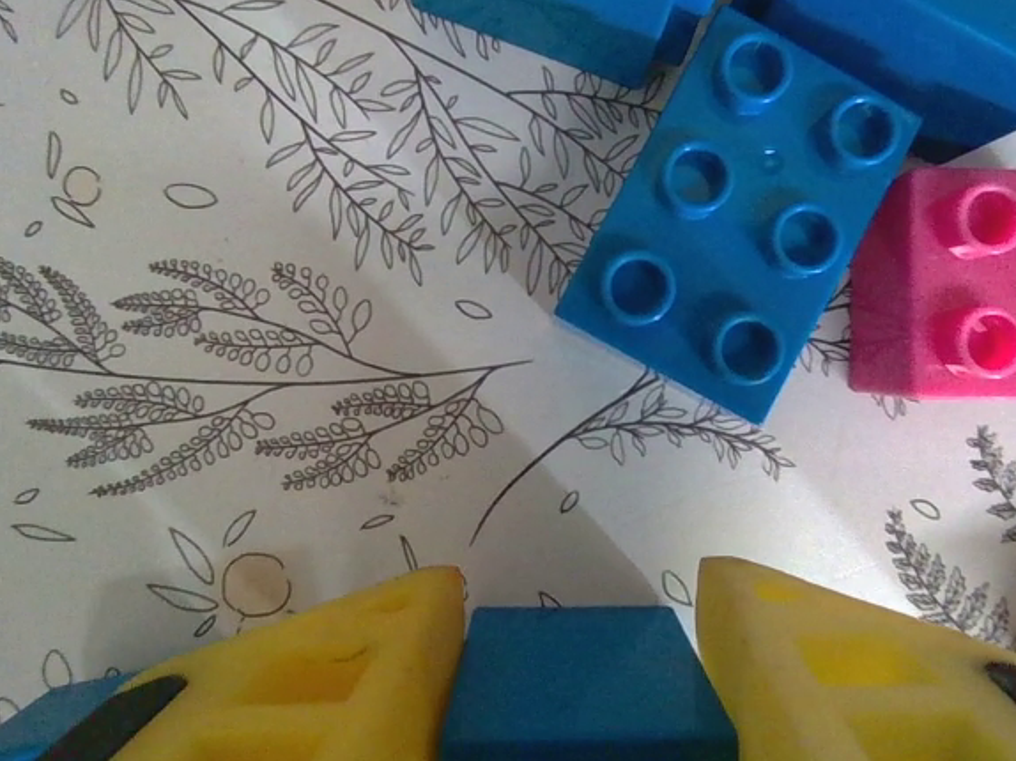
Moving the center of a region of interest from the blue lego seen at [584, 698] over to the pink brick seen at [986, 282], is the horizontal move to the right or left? right
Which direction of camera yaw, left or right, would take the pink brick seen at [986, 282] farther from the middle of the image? left
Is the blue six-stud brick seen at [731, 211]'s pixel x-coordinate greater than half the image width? yes
